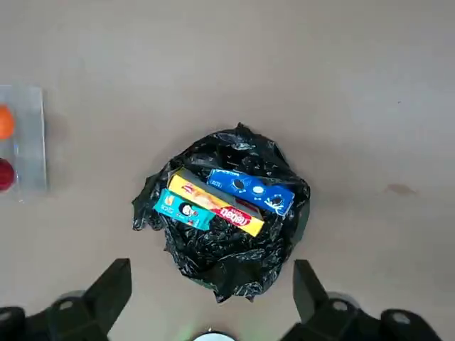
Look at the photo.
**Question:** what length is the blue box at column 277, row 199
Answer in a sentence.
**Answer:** Based on the photo, the length of the blue box at column 277, row 199 is estimated at 17.5 cm.

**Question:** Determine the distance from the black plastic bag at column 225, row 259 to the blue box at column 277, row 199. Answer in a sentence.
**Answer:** The actual distance between the black plastic bag at column 225, row 259 and the blue box at column 277, row 199 is close to 20.1 cm.

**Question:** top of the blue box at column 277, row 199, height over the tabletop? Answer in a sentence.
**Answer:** Measured up from the tabletop, the highest point of the blue box at column 277, row 199 is at 6.3 cm.

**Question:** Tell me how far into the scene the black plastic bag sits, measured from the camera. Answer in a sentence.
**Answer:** The black plastic bag has a depth from the camera of 64.3 cm.

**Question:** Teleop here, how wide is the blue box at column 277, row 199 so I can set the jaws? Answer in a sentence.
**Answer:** To grasp the blue box at column 277, row 199, the gripper must open about 5.3 cm.

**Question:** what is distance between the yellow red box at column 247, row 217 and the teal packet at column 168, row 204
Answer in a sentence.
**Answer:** The straight-line distance between the yellow red box at column 247, row 217 and the teal packet at column 168, row 204 is 17.6 cm.

